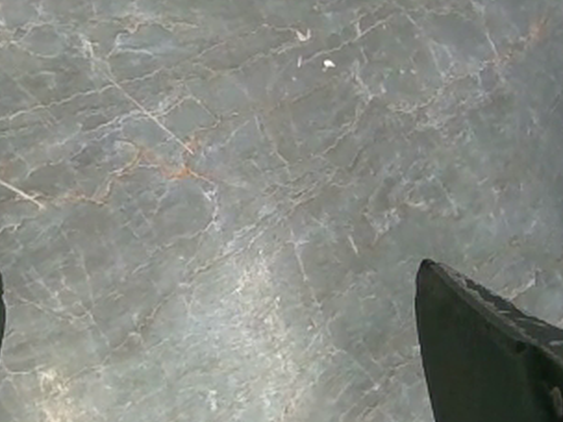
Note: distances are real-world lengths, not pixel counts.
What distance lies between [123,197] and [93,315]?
2.42 inches

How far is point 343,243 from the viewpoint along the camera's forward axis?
441 millimetres

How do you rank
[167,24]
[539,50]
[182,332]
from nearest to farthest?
1. [182,332]
2. [167,24]
3. [539,50]

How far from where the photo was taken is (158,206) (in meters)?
0.37

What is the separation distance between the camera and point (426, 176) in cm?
49.4

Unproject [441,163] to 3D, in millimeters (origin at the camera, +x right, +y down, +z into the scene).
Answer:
(108, -33, 505)

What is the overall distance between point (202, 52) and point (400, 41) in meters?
0.16

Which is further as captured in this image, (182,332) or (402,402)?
(402,402)

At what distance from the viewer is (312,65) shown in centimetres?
45.4

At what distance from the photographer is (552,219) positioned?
56.5 centimetres

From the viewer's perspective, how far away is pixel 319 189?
1.437 ft

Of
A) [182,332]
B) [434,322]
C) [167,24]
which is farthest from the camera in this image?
[167,24]

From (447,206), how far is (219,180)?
0.18 metres

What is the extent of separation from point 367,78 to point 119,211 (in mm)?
203

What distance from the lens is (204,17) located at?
0.41 metres

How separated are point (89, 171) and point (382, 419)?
221 millimetres

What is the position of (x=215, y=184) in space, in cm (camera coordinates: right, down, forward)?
(-3.6, -1.5, 39.6)

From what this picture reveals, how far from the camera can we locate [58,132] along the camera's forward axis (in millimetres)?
349

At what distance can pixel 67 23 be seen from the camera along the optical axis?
1.189 feet

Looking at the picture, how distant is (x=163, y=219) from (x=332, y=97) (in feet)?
0.48

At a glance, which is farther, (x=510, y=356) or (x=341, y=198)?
(x=341, y=198)

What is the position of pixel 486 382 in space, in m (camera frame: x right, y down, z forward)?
(0.031, 0.026, 0.113)

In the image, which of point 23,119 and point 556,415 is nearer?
point 556,415
